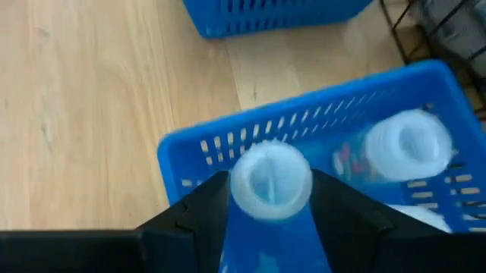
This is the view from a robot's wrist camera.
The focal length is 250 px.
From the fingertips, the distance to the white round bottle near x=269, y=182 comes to 0.8 centimeters.
